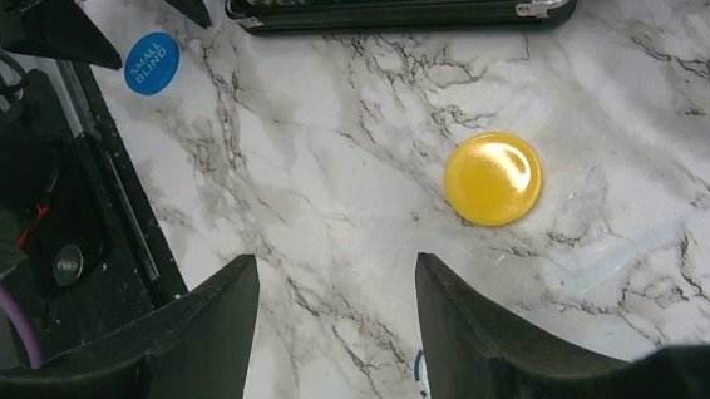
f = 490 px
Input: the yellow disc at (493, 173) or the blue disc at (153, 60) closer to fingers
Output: The yellow disc sits closer.
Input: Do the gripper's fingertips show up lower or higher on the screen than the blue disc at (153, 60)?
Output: The gripper's fingertips are lower in the image.
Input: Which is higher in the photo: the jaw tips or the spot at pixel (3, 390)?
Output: The jaw tips are higher in the photo.
